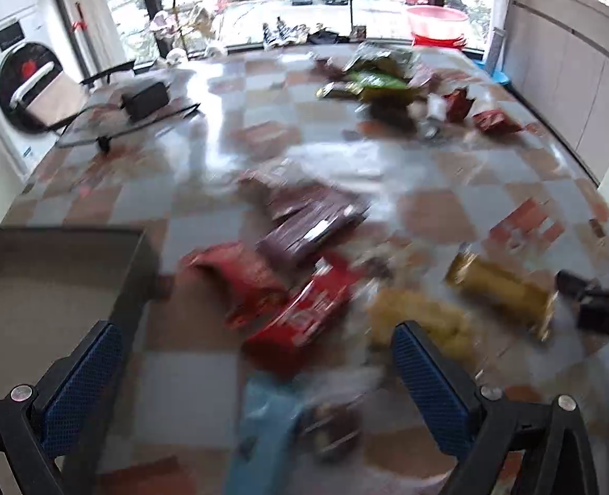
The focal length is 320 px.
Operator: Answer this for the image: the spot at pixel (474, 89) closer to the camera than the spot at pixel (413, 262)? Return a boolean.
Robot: False
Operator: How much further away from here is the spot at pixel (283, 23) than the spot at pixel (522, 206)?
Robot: 1284 mm
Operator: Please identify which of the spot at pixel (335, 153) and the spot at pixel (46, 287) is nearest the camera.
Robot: The spot at pixel (46, 287)
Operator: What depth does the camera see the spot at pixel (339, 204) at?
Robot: 255 mm
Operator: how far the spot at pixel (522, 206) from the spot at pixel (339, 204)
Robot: 193 mm
